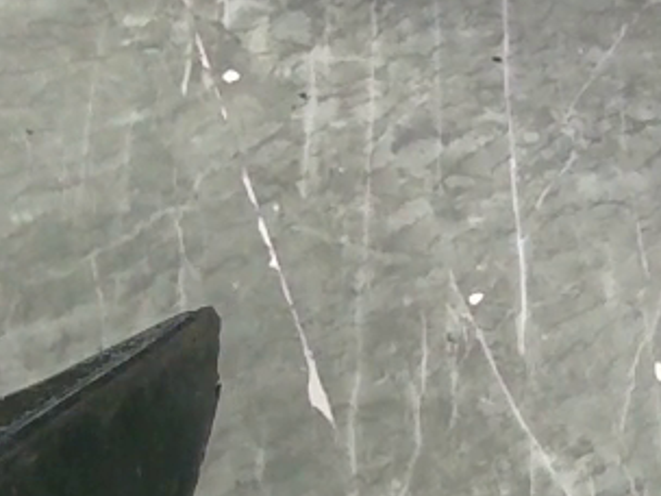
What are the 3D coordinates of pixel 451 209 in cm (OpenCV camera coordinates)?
(5.7, -1.8, 43.3)

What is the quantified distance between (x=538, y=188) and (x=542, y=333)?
0.076 metres

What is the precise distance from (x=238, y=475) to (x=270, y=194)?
0.374 ft

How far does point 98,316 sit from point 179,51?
0.393ft

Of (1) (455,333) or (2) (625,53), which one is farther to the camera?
(2) (625,53)

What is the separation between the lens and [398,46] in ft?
1.496

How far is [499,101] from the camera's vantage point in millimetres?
468

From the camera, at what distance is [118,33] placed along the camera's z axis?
0.402 m

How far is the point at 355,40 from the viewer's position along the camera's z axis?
1.467 ft

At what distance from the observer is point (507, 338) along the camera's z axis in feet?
1.374

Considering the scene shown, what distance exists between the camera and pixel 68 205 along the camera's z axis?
37.0cm

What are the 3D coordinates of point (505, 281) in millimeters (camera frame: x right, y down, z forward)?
(82, 16, 430)

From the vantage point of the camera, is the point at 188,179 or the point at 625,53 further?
the point at 625,53

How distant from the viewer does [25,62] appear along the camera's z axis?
38.4cm

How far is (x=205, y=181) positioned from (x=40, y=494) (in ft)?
0.971

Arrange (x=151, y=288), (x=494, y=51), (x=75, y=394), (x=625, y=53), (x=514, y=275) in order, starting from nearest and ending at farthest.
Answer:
(x=75, y=394) < (x=151, y=288) < (x=514, y=275) < (x=494, y=51) < (x=625, y=53)

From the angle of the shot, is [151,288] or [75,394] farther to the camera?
[151,288]

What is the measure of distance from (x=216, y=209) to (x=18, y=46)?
0.311 ft

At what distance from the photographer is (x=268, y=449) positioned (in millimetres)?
363

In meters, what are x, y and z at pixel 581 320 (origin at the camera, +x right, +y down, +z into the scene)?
(0.120, 0.035, 0.438)

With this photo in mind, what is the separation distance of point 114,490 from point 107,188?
0.269m

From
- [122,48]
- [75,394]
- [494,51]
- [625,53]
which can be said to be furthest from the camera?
[625,53]

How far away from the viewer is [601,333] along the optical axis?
0.439 metres
